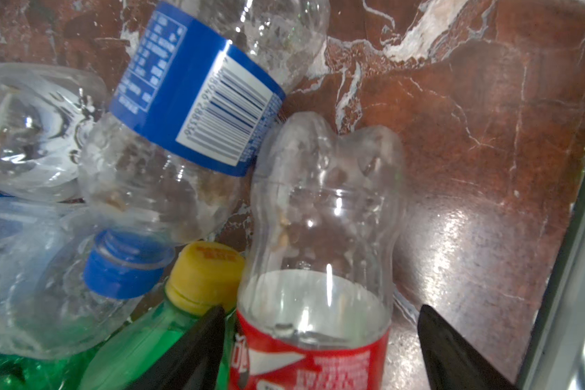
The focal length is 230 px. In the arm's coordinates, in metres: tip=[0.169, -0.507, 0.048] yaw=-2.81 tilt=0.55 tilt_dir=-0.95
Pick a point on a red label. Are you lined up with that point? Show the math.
Red label: pixel (311, 369)
Where the gripper would land: (318, 321)
Gap right in the picture ≈ 0.003 m
Gap up in the picture ≈ -0.001 m
Picture right, in the arm's axes = (cos(yaw), sin(yaw)) = (cos(-2.81), sin(-2.81)) = (-0.946, -0.326)
Picture up, in the arm's axes = (-sin(yaw), cos(yaw)) = (0.326, -0.946)
Move = gap right × picture right + gap up × picture up = 0.003 × (-0.946, -0.326) + (-0.001) × (0.326, -0.946) = (-0.003, 0.000) m
New position = tip + move = (0.169, -0.507) + (-0.003, 0.000) = (0.166, -0.507) m
Distance to move = √((-0.003)² + 0.000²) = 0.003 m
Lined up (within 0.02 m)? 0.003 < 0.02, so yes
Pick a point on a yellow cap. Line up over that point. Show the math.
Yellow cap: pixel (206, 276)
Where the gripper would land: (318, 321)
Gap right in the picture ≈ -0.045 m
Gap up in the picture ≈ 0.017 m
Picture right, in the arm's axes = (cos(yaw), sin(yaw)) = (cos(-2.81), sin(-2.81)) = (-0.946, -0.326)
Picture up, in the arm's axes = (-sin(yaw), cos(yaw)) = (0.326, -0.946)
Move = gap right × picture right + gap up × picture up = -0.045 × (-0.946, -0.326) + 0.017 × (0.326, -0.946) = (0.048, -0.001) m
New position = tip + move = (0.169, -0.507) + (0.048, -0.001) = (0.217, -0.508) m
Distance to move = √(0.048² + (-0.001)²) = 0.048 m
Lined up to begin with (within 0.02 m)? 0.048 ≥ 0.02, so no
